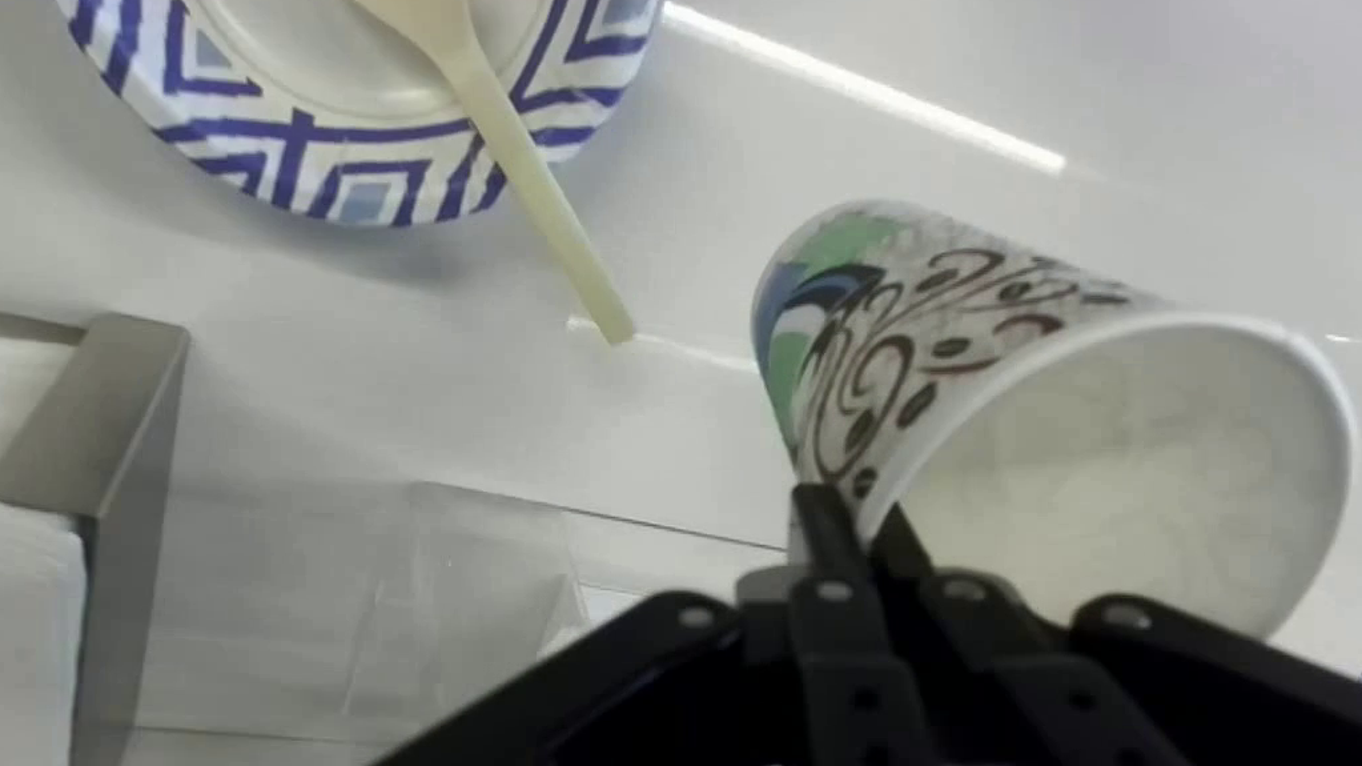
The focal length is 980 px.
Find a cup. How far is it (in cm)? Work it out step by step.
Pixel: (1100, 434)
Edges: (753, 338), (1337, 528)
Size in the image = sqrt((1337 - 753)**2 + (528 - 338)**2) = 614 px
True size ~ 11.7 cm
Depth = focal length * true size / size in the image = 980 * 11.7 / 614 = 18.7 cm
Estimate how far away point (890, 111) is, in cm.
32.4
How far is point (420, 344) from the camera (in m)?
0.324
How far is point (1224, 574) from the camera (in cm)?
18.0
